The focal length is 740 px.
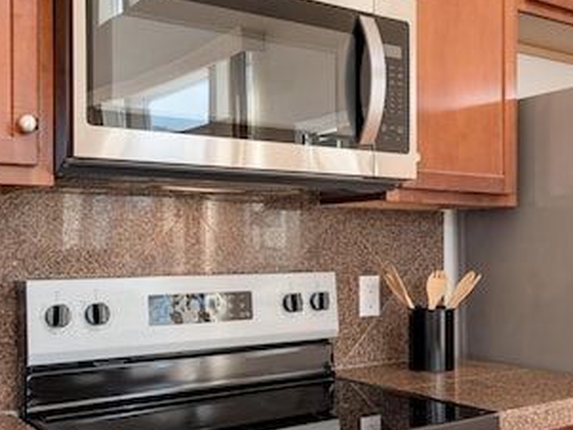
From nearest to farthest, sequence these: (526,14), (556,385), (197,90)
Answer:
(197,90), (556,385), (526,14)

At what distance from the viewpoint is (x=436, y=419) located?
4.68 ft

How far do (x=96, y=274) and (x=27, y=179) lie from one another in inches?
15.8

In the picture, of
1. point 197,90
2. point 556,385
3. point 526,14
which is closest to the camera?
point 197,90

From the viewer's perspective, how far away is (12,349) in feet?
5.19

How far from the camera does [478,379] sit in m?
1.84

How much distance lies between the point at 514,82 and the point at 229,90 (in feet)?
3.03

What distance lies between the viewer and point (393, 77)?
65.3 inches

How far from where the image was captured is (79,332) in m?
1.58

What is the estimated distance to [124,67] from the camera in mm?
1346

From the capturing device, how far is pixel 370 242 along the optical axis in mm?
2110

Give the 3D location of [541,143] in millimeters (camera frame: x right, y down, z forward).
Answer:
(691, -193, 1974)

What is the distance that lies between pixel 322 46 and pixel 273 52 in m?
0.12

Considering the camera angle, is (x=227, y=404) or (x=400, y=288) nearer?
(x=227, y=404)

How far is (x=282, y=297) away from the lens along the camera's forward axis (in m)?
1.86

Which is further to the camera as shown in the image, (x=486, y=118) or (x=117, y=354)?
(x=486, y=118)

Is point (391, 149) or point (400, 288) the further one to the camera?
point (400, 288)

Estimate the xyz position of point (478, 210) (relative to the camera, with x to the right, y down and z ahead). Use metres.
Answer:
(0.58, -0.01, 2.19)

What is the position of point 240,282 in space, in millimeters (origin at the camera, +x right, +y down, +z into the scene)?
(-109, 165, 1809)

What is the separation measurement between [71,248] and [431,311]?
3.02ft

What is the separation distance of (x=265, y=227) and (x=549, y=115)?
813 millimetres

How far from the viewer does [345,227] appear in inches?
81.4

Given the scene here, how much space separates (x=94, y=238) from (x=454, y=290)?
3.41 ft
